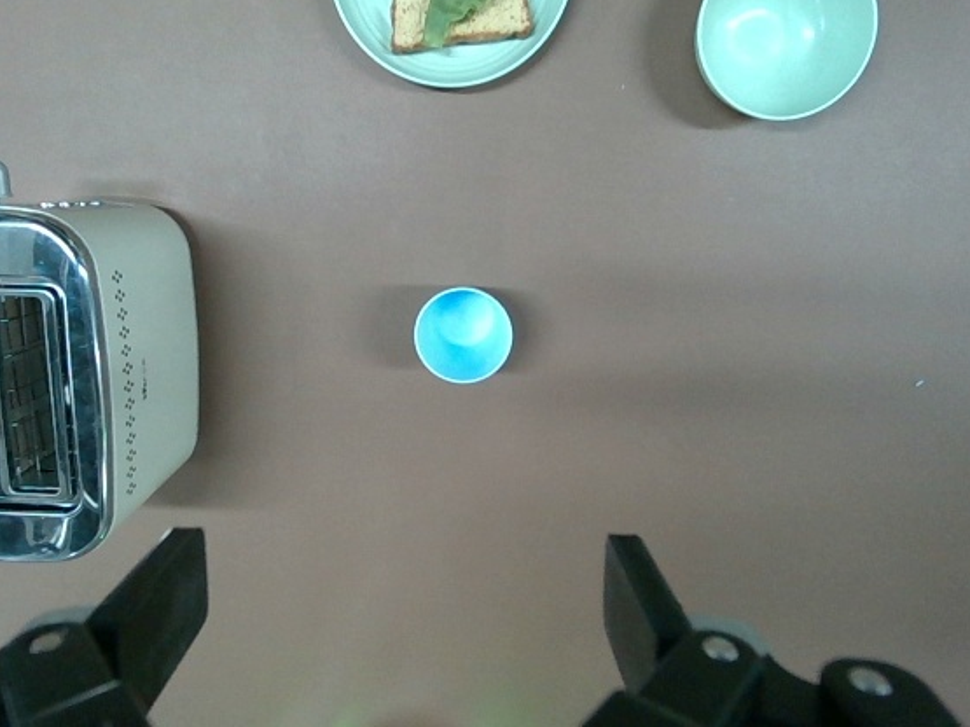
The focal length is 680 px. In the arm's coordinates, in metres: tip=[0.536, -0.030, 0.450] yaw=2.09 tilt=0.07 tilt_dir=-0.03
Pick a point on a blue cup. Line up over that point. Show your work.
Blue cup: at (462, 332)
Going straight down, the gripper lands at: (455, 312)
Gap right in the picture ≈ 0.006 m
Gap up in the picture ≈ -0.018 m
Picture right, in the arm's axes = (cos(yaw), sin(yaw)) = (cos(2.09), sin(2.09)) = (-0.496, 0.868)
Picture up, in the arm's axes = (-sin(yaw), cos(yaw)) = (-0.868, -0.496)
Move = gap right · picture right + gap up · picture up = 0.006 · (-0.496, 0.868) + (-0.018) · (-0.868, -0.496) = (0.013, 0.014) m
Goal = tip + move = (0.536, -0.030) + (0.013, 0.014) = (0.549, -0.016) m
Distance to move = √(0.013² + 0.014²) = 0.019 m
Lined up before the move (within 0.02 m)? 0.019 < 0.02, so yes
